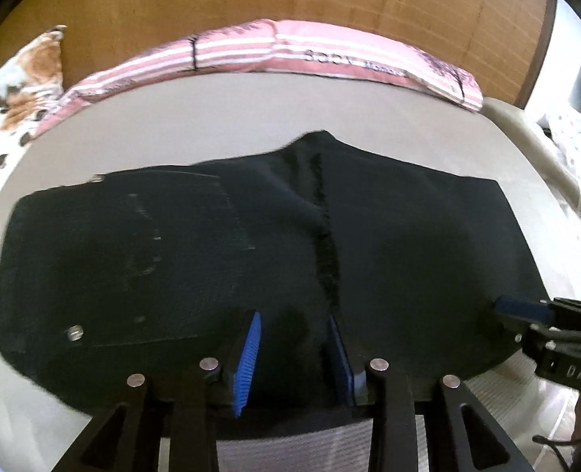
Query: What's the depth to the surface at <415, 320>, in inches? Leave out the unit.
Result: 5.7
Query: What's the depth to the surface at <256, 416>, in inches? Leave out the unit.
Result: 4.3
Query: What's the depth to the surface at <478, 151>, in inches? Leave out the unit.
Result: 12.9
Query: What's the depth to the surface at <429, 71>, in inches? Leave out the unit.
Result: 15.2
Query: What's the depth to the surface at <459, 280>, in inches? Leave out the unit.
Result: 6.4
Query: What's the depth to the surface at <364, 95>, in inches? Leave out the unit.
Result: 14.2
